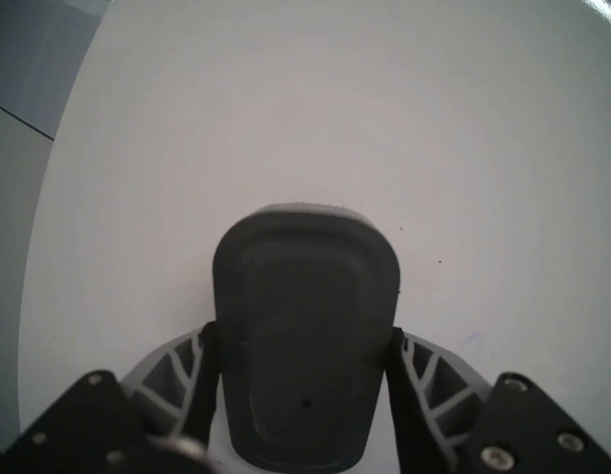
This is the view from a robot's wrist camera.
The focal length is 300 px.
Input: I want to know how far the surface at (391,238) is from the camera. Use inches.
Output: 4.9 in
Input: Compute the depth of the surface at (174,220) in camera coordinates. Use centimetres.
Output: 13.7 cm
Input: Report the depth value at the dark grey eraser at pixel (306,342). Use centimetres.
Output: 9.6 cm
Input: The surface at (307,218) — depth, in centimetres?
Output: 8.9 cm
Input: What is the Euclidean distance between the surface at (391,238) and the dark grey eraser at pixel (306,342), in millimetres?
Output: 58 mm
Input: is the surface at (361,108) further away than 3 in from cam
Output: yes
